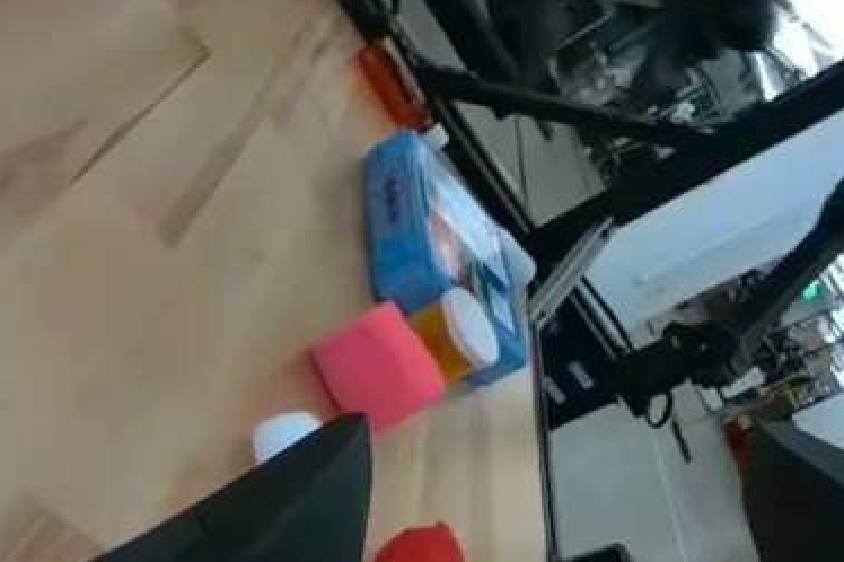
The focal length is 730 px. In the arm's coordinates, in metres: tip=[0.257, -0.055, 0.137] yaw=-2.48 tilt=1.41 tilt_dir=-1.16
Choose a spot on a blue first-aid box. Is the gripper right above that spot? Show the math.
Blue first-aid box: at (432, 256)
Where the gripper would land: below the picture
Offset right in the picture ≈ 0.118 m
Offset up in the picture ≈ 0.328 m
Picture right, in the arm's axes = (cos(yaw), sin(yaw)) = (cos(-2.48), sin(-2.48)) = (-0.789, -0.614)
Picture up, in the arm's axes = (-sin(yaw), cos(yaw)) = (0.614, -0.789)
Move = offset right * picture right + offset up * picture up = 0.118 * (-0.789, -0.614) + 0.328 * (0.614, -0.789) = (0.108, -0.331) m
New position = tip + move = (0.257, -0.055) + (0.108, -0.331) = (0.365, -0.386) m
Distance to move = sqrt(0.108^2 + (-0.331)^2) = 0.348 m
Lined up (within 0.02 m)? 0.348 >= 0.02, so no
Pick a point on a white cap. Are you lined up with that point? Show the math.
White cap: at (468, 323)
Where the gripper would land: below the picture
Offset right in the picture ≈ 0.137 m
Offset up in the picture ≈ 0.264 m
Picture right, in the arm's axes = (cos(yaw), sin(yaw)) = (cos(-2.48), sin(-2.48)) = (-0.789, -0.614)
Picture up, in the arm's axes = (-sin(yaw), cos(yaw)) = (0.614, -0.789)
Move = offset right * picture right + offset up * picture up = 0.137 * (-0.789, -0.614) + 0.264 * (0.614, -0.789) = (0.054, -0.292) m
New position = tip + move = (0.257, -0.055) + (0.054, -0.292) = (0.311, -0.347) m
Distance to move = sqrt(0.054^2 + (-0.292)^2) = 0.297 m
Lined up (within 0.02 m)? 0.297 >= 0.02, so no
